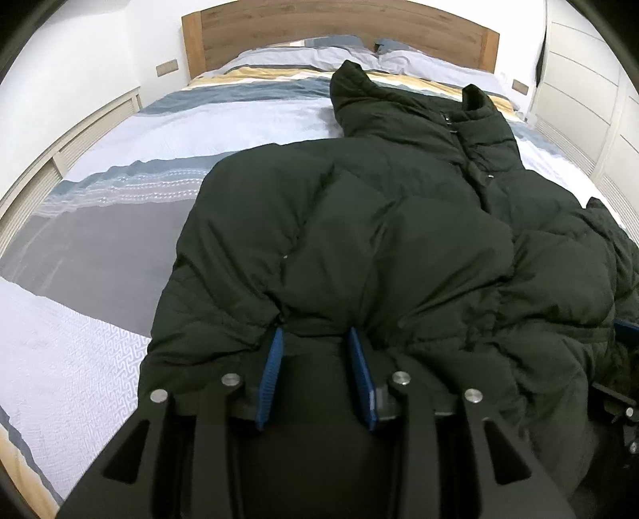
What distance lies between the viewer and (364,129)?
0.25 meters

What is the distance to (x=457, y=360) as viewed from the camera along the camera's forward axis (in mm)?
89

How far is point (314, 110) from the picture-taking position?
39.7 cm

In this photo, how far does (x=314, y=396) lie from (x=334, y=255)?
0.212ft

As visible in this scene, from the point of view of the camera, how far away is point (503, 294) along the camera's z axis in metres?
0.12

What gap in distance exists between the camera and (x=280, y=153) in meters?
0.15

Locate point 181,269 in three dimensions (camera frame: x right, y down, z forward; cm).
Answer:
(-7.4, 0.1, 12.1)

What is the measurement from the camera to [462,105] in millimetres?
255

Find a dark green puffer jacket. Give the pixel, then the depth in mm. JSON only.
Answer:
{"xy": [380, 223], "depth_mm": 128}

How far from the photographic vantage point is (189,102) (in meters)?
0.52

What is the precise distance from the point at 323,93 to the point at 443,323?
0.60 m

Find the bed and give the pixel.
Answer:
[100, 179]

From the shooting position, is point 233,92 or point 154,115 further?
point 233,92

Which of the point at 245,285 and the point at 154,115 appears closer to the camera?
the point at 245,285

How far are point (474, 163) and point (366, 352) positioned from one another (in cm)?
24.3

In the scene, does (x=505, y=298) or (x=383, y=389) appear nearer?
(x=383, y=389)

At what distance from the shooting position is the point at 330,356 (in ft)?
0.34

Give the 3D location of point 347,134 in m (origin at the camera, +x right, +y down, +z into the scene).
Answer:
(0.039, -0.170, 0.277)

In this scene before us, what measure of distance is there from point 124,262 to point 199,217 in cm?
12.4

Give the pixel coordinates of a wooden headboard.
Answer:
(340, 31)
